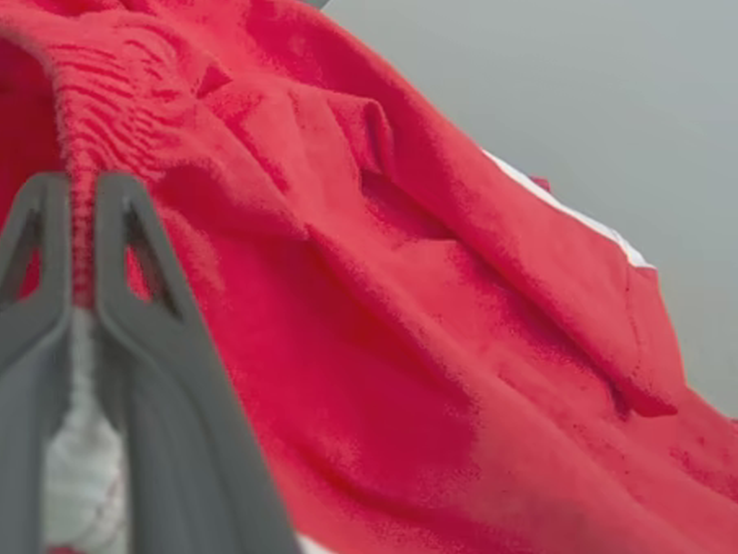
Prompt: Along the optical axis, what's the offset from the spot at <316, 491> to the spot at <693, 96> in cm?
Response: Approximately 57.2 cm.

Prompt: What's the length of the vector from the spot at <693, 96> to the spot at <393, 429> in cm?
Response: Approximately 64.6 cm.

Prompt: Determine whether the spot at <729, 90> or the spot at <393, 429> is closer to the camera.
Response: The spot at <393, 429>.

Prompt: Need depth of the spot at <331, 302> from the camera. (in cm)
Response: Approximately 18.3 cm.

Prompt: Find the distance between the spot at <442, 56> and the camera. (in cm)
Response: Approximately 67.8 cm.

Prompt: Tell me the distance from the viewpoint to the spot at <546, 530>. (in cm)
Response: Approximately 19.2 cm.

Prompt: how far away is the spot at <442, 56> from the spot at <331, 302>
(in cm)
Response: Approximately 53.2 cm.

